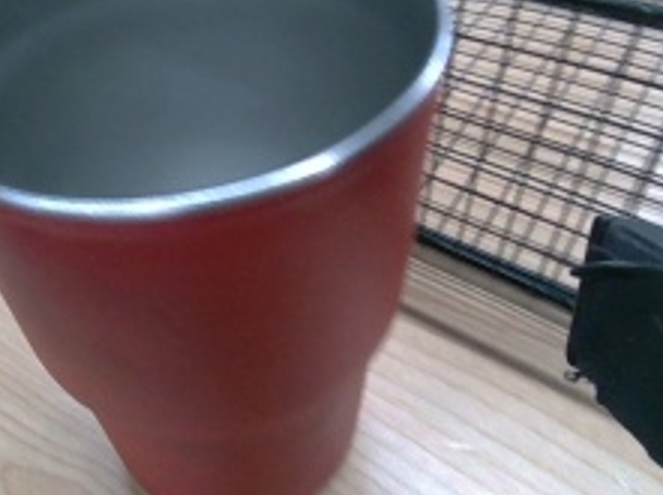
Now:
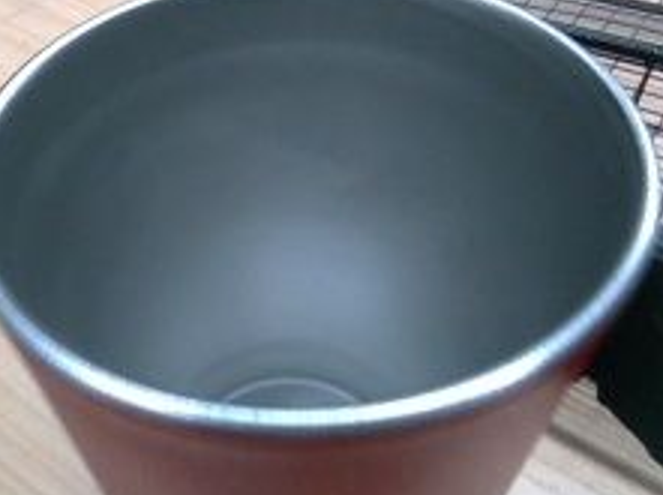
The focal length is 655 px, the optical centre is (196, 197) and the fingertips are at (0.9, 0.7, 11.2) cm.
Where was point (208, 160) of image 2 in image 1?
[132, 81]
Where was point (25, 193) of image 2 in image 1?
out of view
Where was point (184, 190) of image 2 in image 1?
[112, 108]
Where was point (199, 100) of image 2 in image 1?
[121, 27]
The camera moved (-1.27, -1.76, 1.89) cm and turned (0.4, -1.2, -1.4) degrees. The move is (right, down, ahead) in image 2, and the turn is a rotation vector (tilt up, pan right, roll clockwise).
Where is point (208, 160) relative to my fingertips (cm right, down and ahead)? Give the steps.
In image 1: (132, 81)
Lens distortion: small
With the camera's turn undone = (132, 81) rotated by (-0.4, 1.2, 1.4) degrees = (149, 85)
Parallax in y = 85 - 160 = -75 px
Pixels from centre = 85 - 197 = -112 px
Depth = (focal length * move down - pixels from centre * move ahead) / parallax = (655 * (-1.76) - (-112) * 1.89) / (-75) = (-1152.8 - (-211.68)) / (-75) = -941.12 / (-75) = 12.5 cm
Right of the camera = (x - centre x) * depth / focal length = (208 - 196) * 12.5 / 655 = 0.2 cm
Down from the camera = (y - centre y) * depth / focal length = (160 - 197) * 12.5 / 655 = -0.7 cm
From the fingertips = (right, down, depth) - fingertips = (0.2, -0.7, 12.5) - (0.9, 0.7, 11.2) = (-0.7, -1.4, 1.3) cm
Between the fingers? no
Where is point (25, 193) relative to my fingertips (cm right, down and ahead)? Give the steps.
In image 1: out of view, so can't triangulate
Depth ~ 10.0 cm
Right of the camera = (x - centre x) * depth / focal length = (25 - 196) * 10.0 / 655 = -2.6 cm
Down from the camera = (y - centre y) * depth / focal length = (193 - 197) * 10.0 / 655 = -0.1 cm
From the fingertips = (right, down, depth) - fingertips = (-2.6, -0.1, 10.0) - (0.9, 0.7, 11.2) = (-3.5, -0.8, -1.2) cm
Between the fingers? maybe
